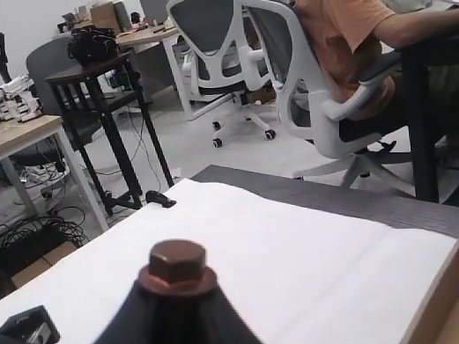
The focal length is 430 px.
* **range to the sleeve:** 49 inches
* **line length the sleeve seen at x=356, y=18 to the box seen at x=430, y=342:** 44 inches
